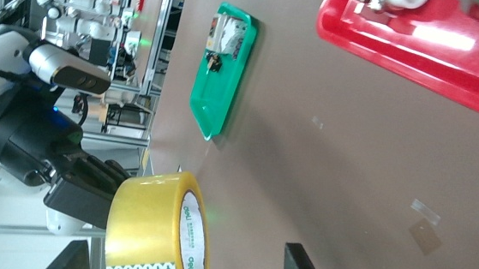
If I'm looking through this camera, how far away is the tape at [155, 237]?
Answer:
Approx. 9.4 in.
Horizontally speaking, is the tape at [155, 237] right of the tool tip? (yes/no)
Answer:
No.
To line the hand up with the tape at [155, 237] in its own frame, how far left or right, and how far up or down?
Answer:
1.2 in left, 1.0 in down.
